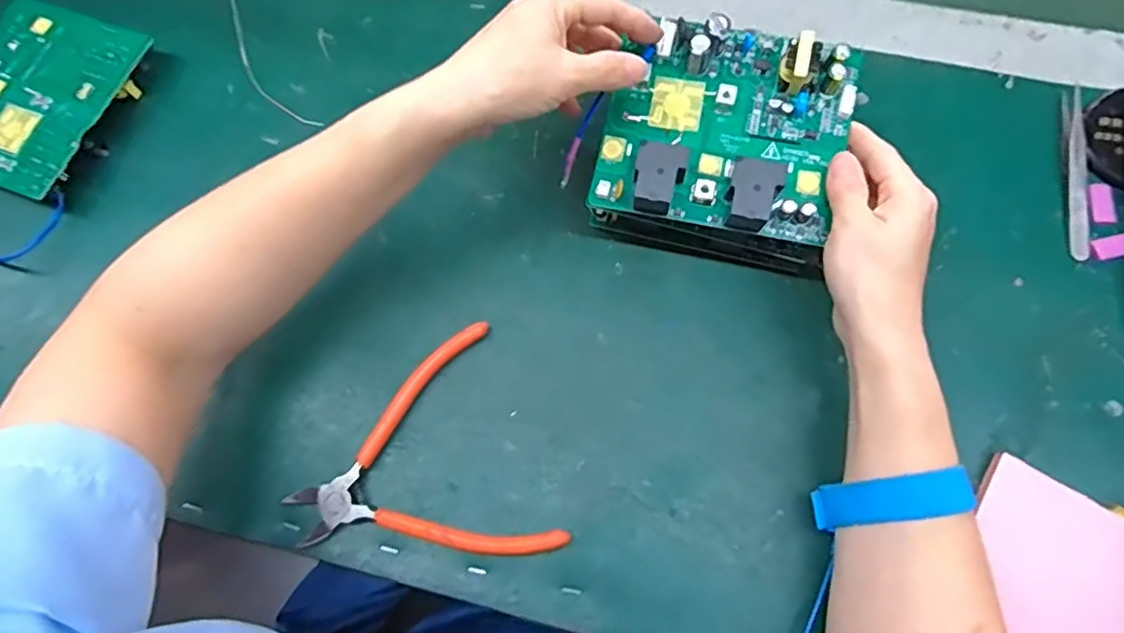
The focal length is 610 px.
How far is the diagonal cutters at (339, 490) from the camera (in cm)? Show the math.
Opposite edges: (296, 544), (569, 542)
Real span: about 15.2 cm
Apparent span = sqrt((569 - 296)^2 + (544 - 542)^2) = 273 px
Distance = focal length * real span / apparent span = 610 * 15.2 / 273 = 34.0 cm
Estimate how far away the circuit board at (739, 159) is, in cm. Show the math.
Opposite edges: (609, 99), (844, 149)
Real span: about 13.8 cm
Apparent span = sqrt((844 - 609)^2 + (149 - 99)^2) = 240 px
Distance = focal length * real span / apparent span = 610 * 13.8 / 240 = 35.1 cm
